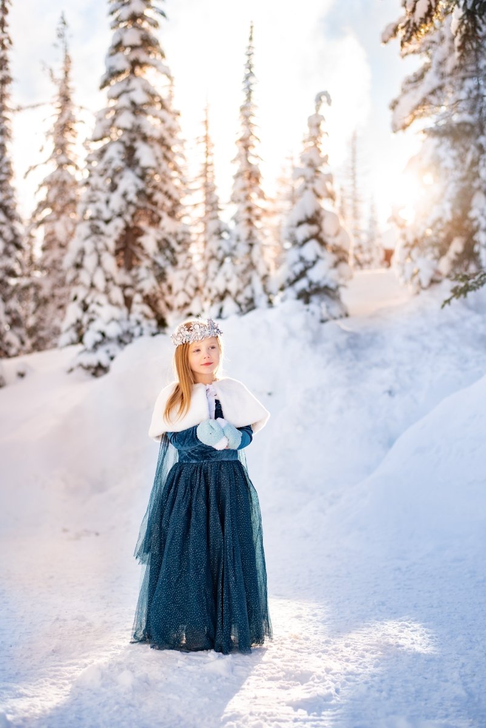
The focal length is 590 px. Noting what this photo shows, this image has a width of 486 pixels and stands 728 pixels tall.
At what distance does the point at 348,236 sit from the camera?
17453 millimetres

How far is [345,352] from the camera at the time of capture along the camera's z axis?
14.2m

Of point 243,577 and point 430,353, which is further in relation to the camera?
point 430,353

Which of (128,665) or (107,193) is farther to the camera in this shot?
(107,193)

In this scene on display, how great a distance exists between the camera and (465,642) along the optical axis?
427 cm

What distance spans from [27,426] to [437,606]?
1040 cm

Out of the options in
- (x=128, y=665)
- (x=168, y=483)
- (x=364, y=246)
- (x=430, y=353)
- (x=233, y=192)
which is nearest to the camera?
(x=128, y=665)

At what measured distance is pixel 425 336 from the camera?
46.6 feet

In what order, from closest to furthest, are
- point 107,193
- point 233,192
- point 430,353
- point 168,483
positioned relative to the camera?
1. point 168,483
2. point 430,353
3. point 107,193
4. point 233,192

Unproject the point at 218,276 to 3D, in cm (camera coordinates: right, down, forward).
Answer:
(-87, -313, 2139)

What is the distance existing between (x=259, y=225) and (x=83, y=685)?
20948 millimetres

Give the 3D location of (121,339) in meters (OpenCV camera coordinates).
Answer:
(-3.50, -0.71, 17.08)

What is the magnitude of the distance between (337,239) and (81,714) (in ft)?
51.1

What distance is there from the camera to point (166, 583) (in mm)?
4328

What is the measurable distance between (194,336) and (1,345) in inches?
785

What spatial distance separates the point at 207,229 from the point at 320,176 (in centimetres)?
875

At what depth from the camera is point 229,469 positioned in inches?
179

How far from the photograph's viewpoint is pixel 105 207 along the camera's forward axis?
56.2ft

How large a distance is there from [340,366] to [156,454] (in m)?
4.54

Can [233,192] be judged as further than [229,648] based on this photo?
Yes

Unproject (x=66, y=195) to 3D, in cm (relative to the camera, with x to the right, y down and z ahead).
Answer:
(-735, -703, 2473)

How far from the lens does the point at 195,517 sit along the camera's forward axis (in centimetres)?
441

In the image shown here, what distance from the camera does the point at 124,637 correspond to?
4.74 metres
